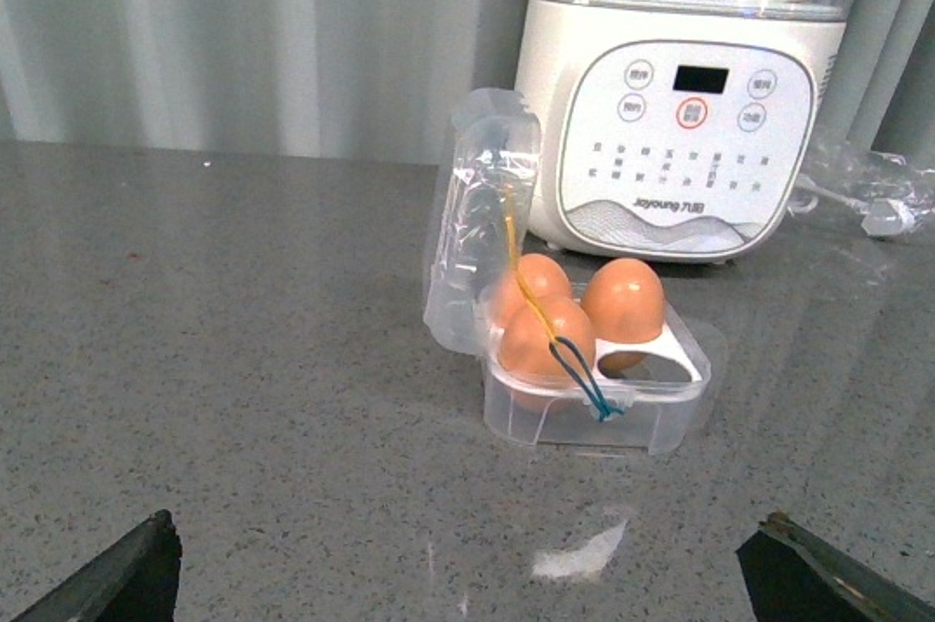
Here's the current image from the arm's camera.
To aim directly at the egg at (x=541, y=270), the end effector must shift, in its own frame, down.
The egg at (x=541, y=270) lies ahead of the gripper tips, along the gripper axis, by 24 cm.
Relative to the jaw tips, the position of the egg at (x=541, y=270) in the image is higher.
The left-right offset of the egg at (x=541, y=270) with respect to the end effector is 6 cm to the right.
